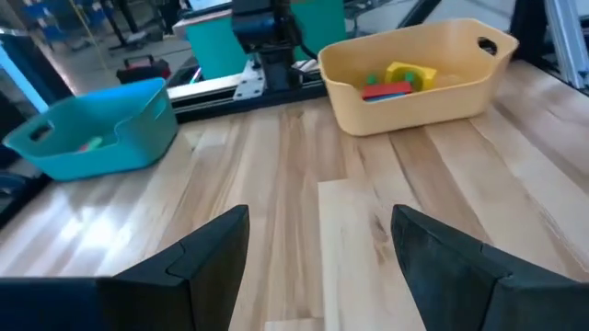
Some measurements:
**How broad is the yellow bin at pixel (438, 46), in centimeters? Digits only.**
18.9

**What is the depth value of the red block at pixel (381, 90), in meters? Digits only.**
0.388

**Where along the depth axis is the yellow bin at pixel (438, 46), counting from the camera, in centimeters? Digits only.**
41.2

